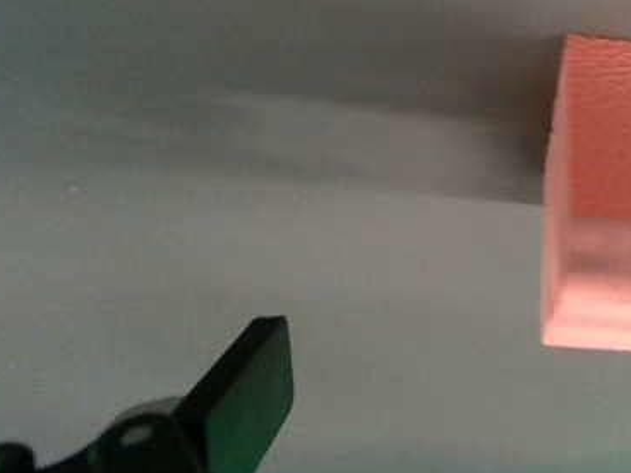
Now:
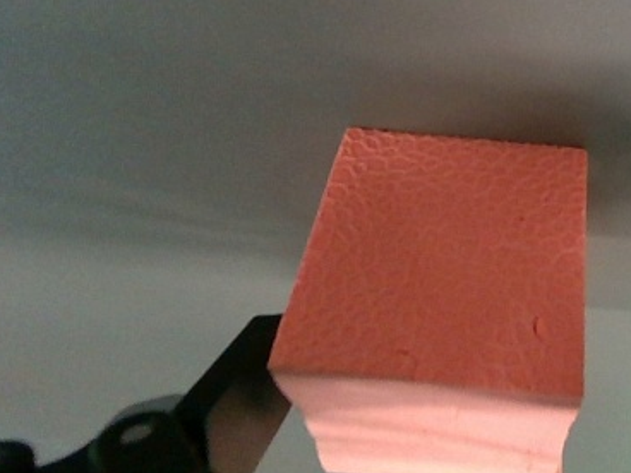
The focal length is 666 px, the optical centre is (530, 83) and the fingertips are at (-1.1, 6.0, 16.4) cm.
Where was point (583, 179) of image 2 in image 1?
out of view
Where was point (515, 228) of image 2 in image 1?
out of view
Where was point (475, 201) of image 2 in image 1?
out of view
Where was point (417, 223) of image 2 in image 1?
out of view
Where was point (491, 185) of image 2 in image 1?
out of view
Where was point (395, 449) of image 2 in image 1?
[621, 318]
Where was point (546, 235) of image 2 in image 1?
out of view
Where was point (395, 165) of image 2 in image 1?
[619, 64]
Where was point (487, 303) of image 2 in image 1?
out of view
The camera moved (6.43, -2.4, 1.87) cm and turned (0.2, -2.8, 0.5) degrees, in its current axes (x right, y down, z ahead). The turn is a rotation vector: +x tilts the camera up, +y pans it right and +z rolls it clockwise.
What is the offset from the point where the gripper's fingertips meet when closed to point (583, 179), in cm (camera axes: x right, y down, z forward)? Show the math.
Match in image 1: out of view, so can't triangulate
Depth: about 15.6 cm
Right of the camera = (x - centre x) * depth / focal length = (583 - 530) * 15.6 / 666 = 1.2 cm
Down from the camera = (y - centre y) * depth / focal length = (179 - 83) * 15.6 / 666 = 2.2 cm
From the fingertips = (right, down, depth) - fingertips = (1.2, 2.2, 15.6) - (-1.1, 6.0, 16.4) = (2.3, -3.8, -0.8) cm
Would closing now pinch that exact spot? no
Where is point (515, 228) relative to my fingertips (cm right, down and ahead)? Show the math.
Match in image 1: out of view, so can't triangulate
Depth: about 14.5 cm
Right of the camera = (x - centre x) * depth / focal length = (515 - 530) * 14.5 / 666 = -0.3 cm
Down from the camera = (y - centre y) * depth / focal length = (228 - 83) * 14.5 / 666 = 3.2 cm
From the fingertips = (right, down, depth) - fingertips = (-0.3, 3.2, 14.5) - (-1.1, 6.0, 16.4) = (0.8, -2.8, -1.9) cm
Would closing now pinch that exact spot? no
